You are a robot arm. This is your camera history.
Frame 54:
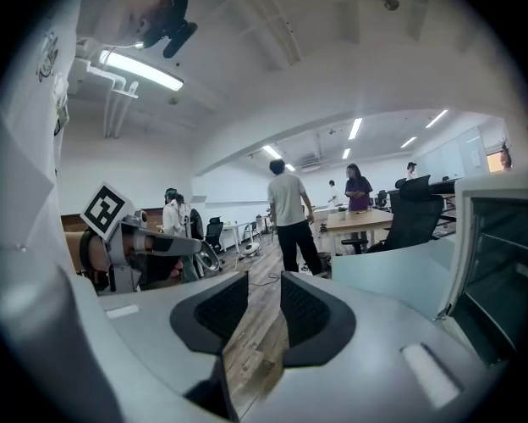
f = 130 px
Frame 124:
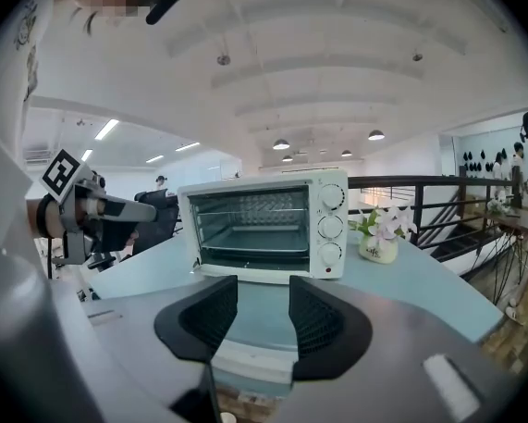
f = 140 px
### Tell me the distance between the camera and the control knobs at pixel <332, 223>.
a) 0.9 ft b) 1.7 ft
a)

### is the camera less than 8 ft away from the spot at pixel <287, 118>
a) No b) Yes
a)

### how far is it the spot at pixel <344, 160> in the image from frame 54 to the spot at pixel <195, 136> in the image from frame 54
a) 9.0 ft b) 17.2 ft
b)

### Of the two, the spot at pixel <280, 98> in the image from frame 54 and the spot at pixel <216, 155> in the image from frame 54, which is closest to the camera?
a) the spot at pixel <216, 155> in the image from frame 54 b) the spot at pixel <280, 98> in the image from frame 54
b)

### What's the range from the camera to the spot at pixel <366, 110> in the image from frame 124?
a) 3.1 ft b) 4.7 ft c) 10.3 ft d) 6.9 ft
c)

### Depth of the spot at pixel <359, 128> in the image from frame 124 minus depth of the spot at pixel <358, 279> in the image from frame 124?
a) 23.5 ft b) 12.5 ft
b)

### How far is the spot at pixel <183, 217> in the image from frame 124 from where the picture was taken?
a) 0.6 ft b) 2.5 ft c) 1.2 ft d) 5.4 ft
c)

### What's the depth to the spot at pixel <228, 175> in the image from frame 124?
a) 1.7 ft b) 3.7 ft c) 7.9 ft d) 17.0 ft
d)

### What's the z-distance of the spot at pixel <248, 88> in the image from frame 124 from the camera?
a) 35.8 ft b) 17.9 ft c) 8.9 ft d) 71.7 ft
c)

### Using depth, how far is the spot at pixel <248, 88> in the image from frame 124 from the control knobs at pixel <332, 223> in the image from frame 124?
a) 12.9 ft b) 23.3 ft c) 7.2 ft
a)

